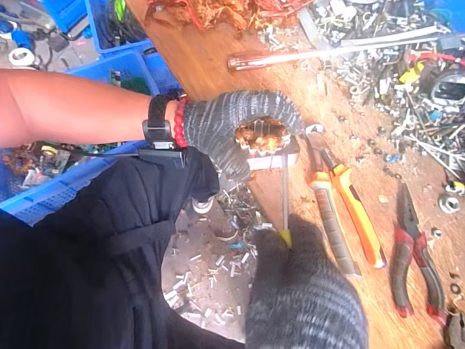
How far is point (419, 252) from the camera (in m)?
0.284
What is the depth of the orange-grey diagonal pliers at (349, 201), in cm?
30.9
